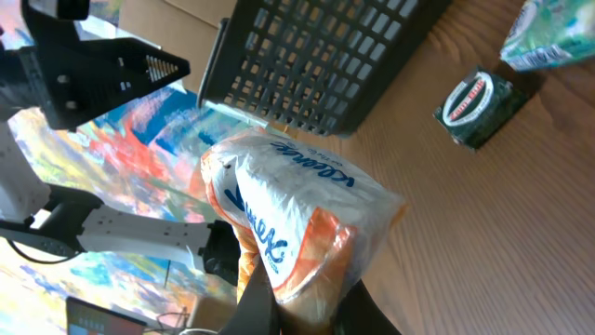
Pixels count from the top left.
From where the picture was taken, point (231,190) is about 9.4 centimeters away.
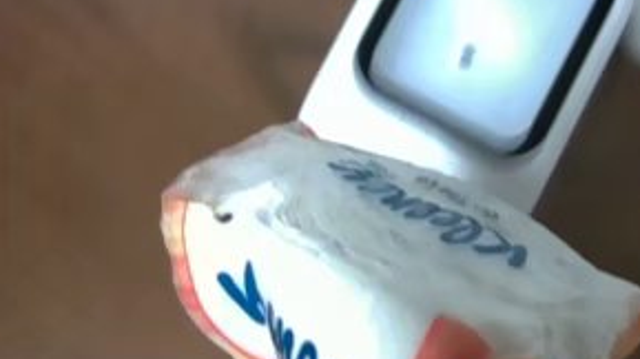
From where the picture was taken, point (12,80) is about 30.9 centimeters away.
